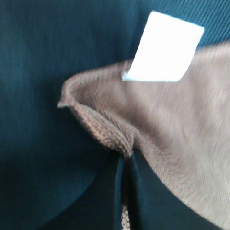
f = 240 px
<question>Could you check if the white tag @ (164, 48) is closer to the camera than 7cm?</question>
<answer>no</answer>
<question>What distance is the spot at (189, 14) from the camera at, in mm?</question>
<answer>123mm</answer>
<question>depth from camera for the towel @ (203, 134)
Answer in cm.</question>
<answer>14.3cm</answer>
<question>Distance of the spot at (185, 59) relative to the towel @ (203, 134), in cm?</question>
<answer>4.8cm</answer>
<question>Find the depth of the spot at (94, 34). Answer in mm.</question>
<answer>115mm</answer>
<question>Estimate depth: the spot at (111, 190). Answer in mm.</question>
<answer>80mm</answer>
